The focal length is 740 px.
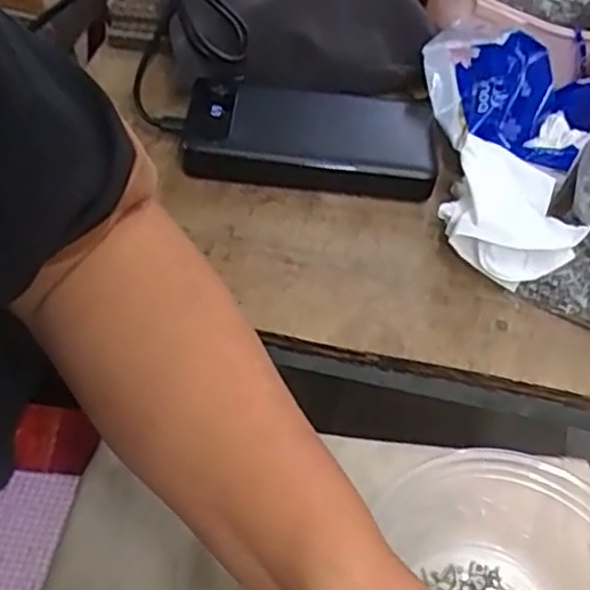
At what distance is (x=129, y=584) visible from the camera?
13.14 inches

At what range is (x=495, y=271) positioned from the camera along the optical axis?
0.415 meters

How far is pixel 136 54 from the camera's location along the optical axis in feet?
1.751

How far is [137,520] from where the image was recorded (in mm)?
354

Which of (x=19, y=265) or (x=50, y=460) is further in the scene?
(x=50, y=460)

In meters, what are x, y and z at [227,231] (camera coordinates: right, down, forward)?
(-0.039, -0.037, 0.439)

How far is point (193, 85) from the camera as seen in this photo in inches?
19.27

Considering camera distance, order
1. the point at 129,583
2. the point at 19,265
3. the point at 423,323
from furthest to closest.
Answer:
the point at 423,323
the point at 129,583
the point at 19,265

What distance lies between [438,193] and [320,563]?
1.038 feet

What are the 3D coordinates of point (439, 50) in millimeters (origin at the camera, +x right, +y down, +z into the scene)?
(94, -158, 483)

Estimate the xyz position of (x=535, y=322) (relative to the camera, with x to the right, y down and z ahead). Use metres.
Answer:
(0.139, 0.016, 0.421)

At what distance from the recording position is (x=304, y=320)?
1.315ft

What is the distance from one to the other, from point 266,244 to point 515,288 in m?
0.146

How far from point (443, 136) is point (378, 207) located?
7.1 centimetres

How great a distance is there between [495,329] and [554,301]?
0.039 meters

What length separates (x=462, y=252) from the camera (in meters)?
0.424

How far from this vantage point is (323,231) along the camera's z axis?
449mm

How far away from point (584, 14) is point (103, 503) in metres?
0.451

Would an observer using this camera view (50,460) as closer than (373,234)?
Yes

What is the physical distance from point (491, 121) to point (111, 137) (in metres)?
0.275

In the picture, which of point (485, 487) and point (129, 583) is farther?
point (485, 487)

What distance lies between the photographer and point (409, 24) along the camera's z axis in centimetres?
54.0

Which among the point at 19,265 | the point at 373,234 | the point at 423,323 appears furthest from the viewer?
the point at 373,234
